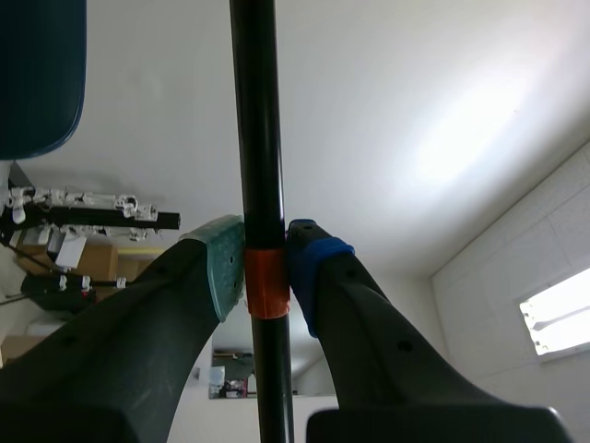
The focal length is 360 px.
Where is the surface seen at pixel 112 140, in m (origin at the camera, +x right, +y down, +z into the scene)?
(-0.744, -0.311, 1.410)

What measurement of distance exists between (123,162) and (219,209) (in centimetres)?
49.5

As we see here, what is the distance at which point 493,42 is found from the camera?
3.815 ft

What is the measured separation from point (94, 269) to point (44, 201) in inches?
20.36

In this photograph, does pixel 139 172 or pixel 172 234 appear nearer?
pixel 139 172

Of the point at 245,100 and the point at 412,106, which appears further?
the point at 412,106

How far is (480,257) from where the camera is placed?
212.6 cm

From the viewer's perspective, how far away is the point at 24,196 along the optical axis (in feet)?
4.802

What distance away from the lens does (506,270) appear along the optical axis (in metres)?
1.916

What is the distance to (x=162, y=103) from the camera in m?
1.284

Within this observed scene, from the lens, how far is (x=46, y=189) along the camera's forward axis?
4.945ft

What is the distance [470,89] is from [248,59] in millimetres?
1426

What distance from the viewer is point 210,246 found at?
0.098 m

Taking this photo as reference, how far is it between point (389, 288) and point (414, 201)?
95.8 centimetres

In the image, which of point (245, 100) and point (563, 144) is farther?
point (563, 144)

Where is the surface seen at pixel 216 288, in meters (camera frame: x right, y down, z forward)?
(-0.024, 0.019, 0.101)

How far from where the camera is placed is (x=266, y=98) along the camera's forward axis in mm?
103
